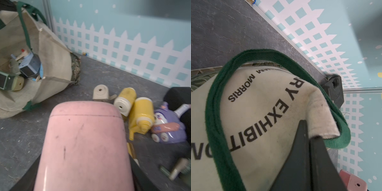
<question>Is the purple cartoon sharpener seen at x=168, y=130 or the pink sharpener seen at x=84, y=140 the nearer one?</question>
<answer>the pink sharpener</answer>
<question>Is the spot at pixel x=70, y=131 or the beige sharpener seen at x=100, y=92 the nearer one?</question>
<answer>the spot at pixel x=70, y=131</answer>
<question>Is the spot at pixel x=164, y=100 or the spot at pixel x=4, y=162 the nearer one?</question>
<answer>the spot at pixel x=4, y=162</answer>
